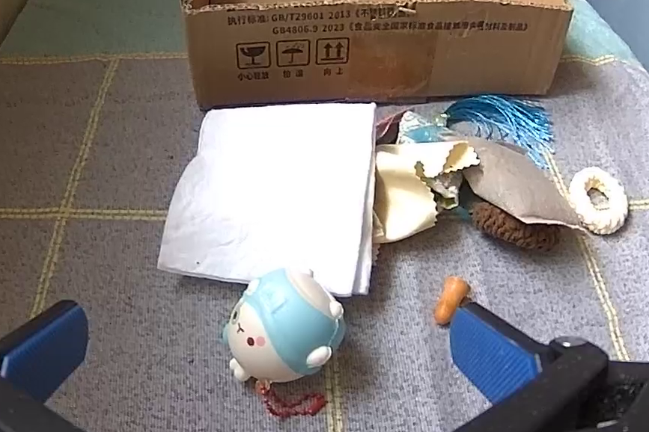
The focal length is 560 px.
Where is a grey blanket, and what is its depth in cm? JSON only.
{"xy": [45, 196], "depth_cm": 31.9}
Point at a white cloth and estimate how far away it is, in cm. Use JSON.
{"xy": [274, 190], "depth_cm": 28.2}
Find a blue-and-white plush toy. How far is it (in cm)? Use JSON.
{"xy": [286, 328], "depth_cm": 21.4}
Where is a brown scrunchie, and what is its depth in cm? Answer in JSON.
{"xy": [540, 238], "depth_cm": 26.3}
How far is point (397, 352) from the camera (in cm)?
24.9
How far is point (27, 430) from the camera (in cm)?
6.7
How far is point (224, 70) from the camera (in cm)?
34.2
